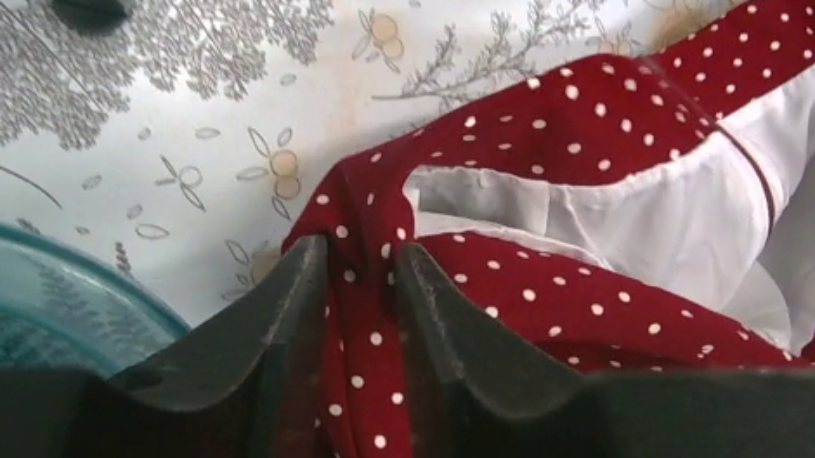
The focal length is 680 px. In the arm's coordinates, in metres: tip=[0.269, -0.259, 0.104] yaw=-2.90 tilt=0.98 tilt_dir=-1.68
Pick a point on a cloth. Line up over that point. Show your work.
Cloth: pixel (704, 203)
Where the gripper would land: (246, 233)
Gap right in the picture ≈ 0.152 m
Gap up in the picture ≈ 0.009 m
Picture right, in the arm's axes = (cos(yaw), sin(yaw)) = (cos(-2.90), sin(-2.90)) = (-0.971, -0.239)
Picture up, in the arm's axes = (-sin(yaw), cos(yaw)) = (0.239, -0.971)
Move = gap right * picture right + gap up * picture up = 0.152 * (-0.971, -0.239) + 0.009 * (0.239, -0.971) = (-0.145, -0.045) m
New position = tip + move = (0.269, -0.259) + (-0.145, -0.045) = (0.124, -0.304) m
Distance to move = sqrt((-0.145)^2 + (-0.045)^2) = 0.152 m
Lined up to begin with (within 0.02 m)? 0.152 >= 0.02, so no
